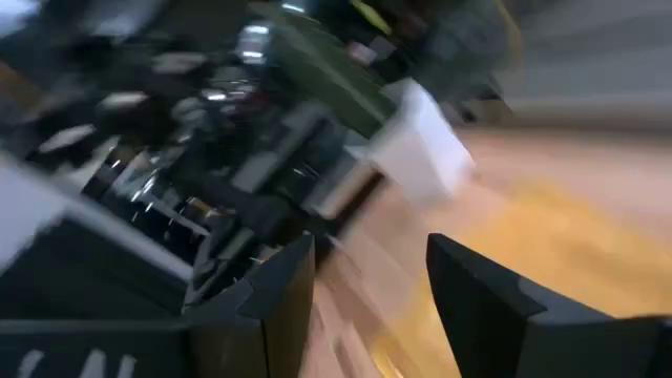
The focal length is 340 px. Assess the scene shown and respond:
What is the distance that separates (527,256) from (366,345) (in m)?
0.223

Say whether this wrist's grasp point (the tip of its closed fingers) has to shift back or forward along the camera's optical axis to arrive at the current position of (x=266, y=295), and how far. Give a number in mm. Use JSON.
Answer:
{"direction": "back", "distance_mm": 44}

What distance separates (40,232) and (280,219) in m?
3.131

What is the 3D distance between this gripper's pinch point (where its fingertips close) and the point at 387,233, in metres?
0.460

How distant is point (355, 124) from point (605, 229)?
322 millimetres

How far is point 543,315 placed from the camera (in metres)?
0.059

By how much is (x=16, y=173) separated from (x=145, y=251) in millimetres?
1285

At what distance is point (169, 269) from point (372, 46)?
8.950ft

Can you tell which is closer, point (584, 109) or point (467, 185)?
point (584, 109)

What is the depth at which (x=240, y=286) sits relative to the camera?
0.069 meters

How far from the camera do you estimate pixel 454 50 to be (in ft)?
11.168

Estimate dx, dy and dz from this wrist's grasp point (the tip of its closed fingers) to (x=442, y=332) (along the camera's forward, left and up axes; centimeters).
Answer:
(24.9, -9.5, -13.4)

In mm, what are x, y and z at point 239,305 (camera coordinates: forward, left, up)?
(62, 19, -21)

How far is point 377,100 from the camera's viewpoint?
0.479 meters

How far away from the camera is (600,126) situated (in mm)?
374

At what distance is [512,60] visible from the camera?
2.402m

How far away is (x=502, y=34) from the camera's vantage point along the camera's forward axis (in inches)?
110.72

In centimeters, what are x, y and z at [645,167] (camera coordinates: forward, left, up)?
(30.9, -27.8, 1.9)

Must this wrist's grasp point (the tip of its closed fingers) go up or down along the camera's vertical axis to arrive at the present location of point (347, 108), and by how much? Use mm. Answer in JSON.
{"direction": "up", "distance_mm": 131}

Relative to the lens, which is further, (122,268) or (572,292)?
(122,268)

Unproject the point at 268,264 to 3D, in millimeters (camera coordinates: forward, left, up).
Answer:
(81, 18, -18)

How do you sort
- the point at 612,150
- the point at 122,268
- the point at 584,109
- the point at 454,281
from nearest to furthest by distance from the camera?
the point at 454,281
the point at 612,150
the point at 584,109
the point at 122,268

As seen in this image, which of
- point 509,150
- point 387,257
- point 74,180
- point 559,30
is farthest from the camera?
point 74,180

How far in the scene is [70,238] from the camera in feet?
9.234

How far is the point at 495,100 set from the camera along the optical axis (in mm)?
563

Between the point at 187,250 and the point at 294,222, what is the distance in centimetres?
322.2

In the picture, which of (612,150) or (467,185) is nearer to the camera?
(612,150)
